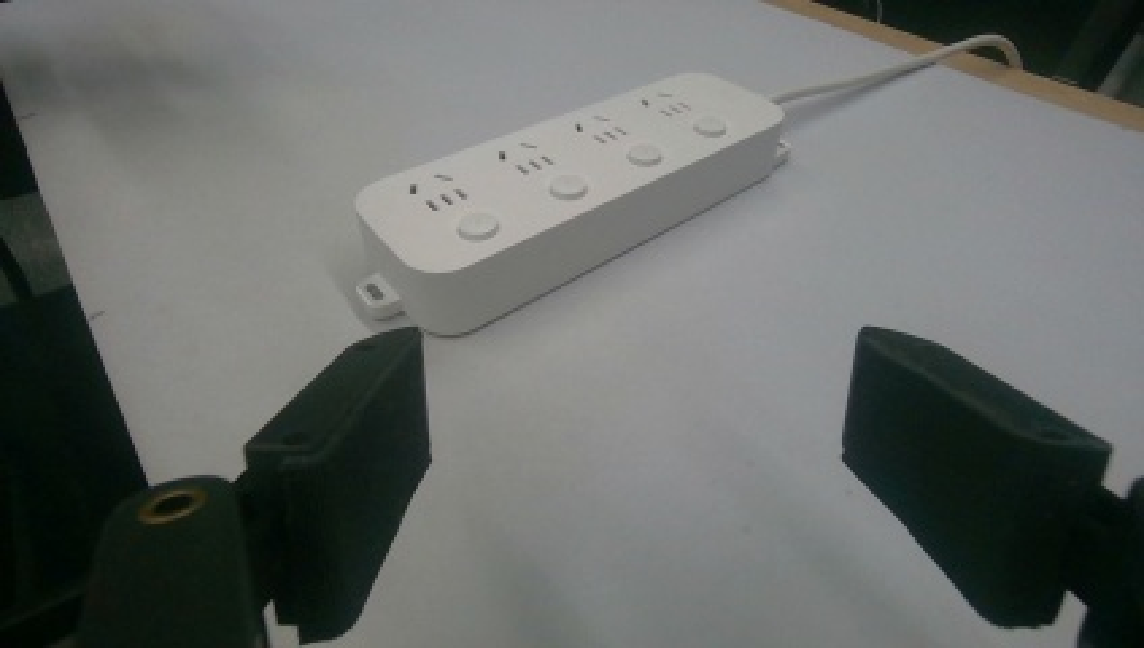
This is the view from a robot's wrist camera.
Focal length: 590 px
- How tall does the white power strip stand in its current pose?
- 3.3 cm
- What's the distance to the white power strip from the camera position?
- 20.8 cm
